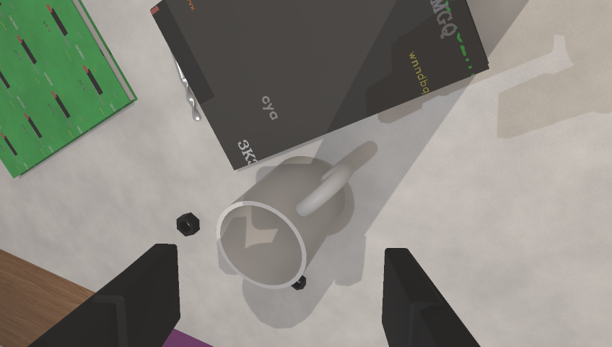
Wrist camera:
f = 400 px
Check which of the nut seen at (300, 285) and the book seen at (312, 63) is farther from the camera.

the nut

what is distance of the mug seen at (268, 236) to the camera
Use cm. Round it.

31 cm

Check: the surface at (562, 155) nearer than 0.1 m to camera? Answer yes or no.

no

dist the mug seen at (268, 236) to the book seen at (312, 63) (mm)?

135 mm

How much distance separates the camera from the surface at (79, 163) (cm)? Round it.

42 cm

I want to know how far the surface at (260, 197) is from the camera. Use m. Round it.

0.25 m

